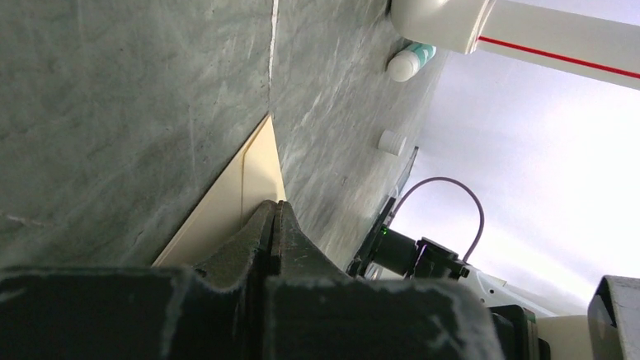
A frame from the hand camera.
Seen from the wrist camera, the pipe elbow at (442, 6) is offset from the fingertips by 8.1 centimetres to the right.
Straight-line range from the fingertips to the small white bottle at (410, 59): 15.2 centimetres.
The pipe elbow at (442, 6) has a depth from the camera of 17.6 centimetres.
